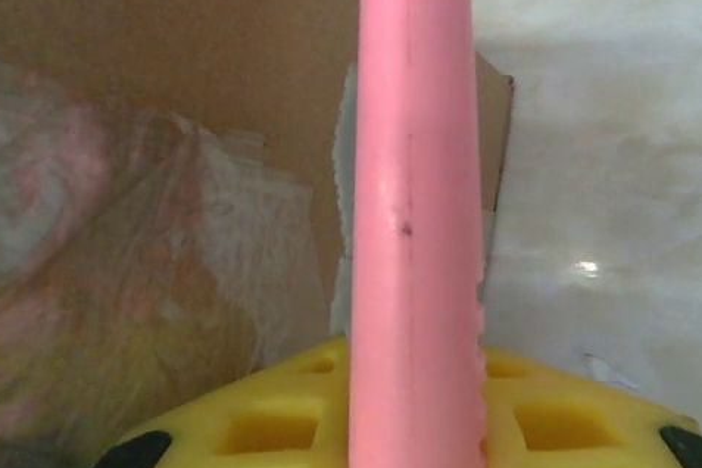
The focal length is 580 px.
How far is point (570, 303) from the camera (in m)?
0.177
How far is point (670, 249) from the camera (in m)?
0.167
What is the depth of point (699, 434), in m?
0.065
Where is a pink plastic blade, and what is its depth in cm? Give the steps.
Location: (415, 384)
Edges: (358, 145), (477, 145)
Span in the image = 477 - 358 = 119 px
True span ~ 1.2 cm
Depth = focal length * true span / span in the image = 580 * 1.2 / 119 = 5.8 cm
